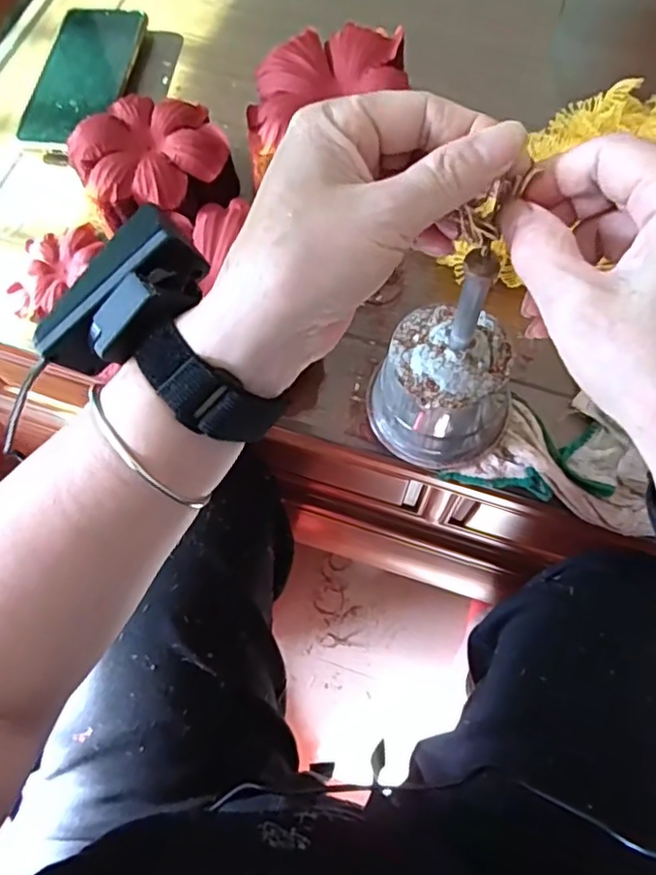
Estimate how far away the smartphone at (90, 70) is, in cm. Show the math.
Opposite edges: (113, 9), (54, 148)
True span across the line of sight ≈ 12.4 cm
Span in the image = √((113 - 54)² + (148 - 9)²) = 151 px
Focal length ≈ 610 px
Distance from the camera = focal length · true span / span in the image = 610 · 12.4 / 151 = 50.1 cm
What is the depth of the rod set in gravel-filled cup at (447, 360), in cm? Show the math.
Opposite edges: (494, 253), (401, 460)
True span across the line of sight ≈ 12.3 cm
Span in the image = √((494 - 401)² + (460 - 253)²) = 227 px
Distance from the camera = focal length · true span / span in the image = 610 · 12.3 / 227 = 33.1 cm
